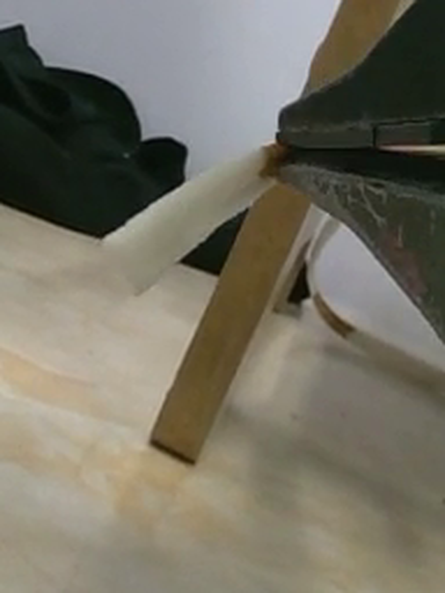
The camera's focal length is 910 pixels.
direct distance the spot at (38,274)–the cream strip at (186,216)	8.1 inches.
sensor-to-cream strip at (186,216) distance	5.3 inches.
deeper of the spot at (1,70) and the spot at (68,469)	The spot at (1,70).
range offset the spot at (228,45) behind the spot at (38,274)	14.1 inches.
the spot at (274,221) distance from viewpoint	7.9 inches.
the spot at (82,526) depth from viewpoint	6.2 inches.
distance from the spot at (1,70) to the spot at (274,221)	13.9 inches.
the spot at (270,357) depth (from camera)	14.9 inches.
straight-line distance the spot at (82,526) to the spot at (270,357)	8.9 inches.
